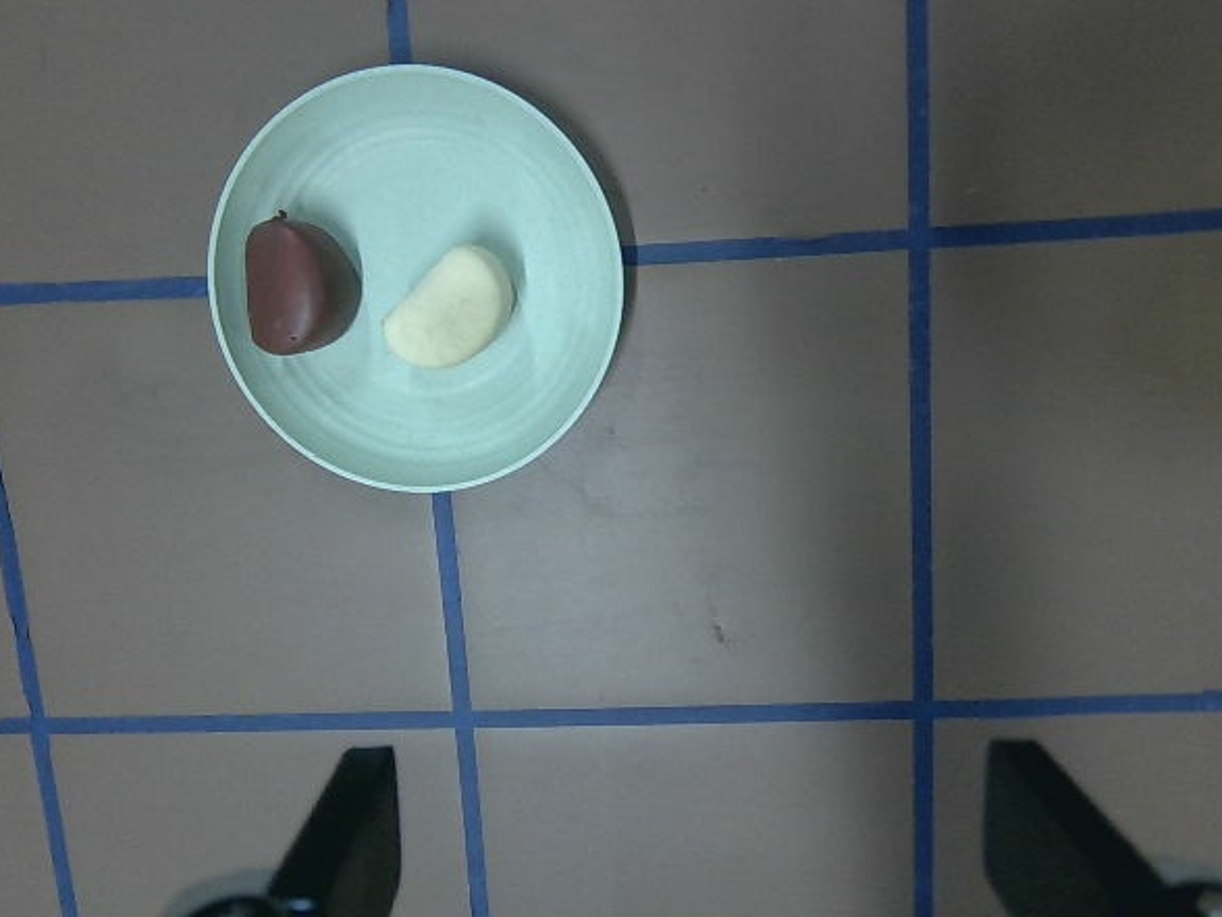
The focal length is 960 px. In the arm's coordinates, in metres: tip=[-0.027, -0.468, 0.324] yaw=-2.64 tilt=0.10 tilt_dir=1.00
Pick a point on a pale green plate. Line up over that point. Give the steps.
Pale green plate: pixel (412, 159)
Where the gripper would land: (692, 435)
Offset right in the picture ≈ -0.137 m
Offset up in the picture ≈ 0.138 m
Picture right, in the arm's axes = (cos(yaw), sin(yaw)) = (cos(-2.64), sin(-2.64)) = (-0.877, -0.481)
Picture up, in the arm's axes = (-sin(yaw), cos(yaw)) = (0.481, -0.877)
Move = offset right × picture right + offset up × picture up = -0.137 × (-0.877, -0.481) + 0.138 × (0.481, -0.877) = (0.187, -0.055) m
New position = tip + move = (-0.027, -0.468) + (0.187, -0.055) = (0.160, -0.523) m
Length of the move = √(0.187² + (-0.055)²) = 0.195 m
Lined up before the move (within 0.02 m)? 0.195 ≥ 0.02, so no
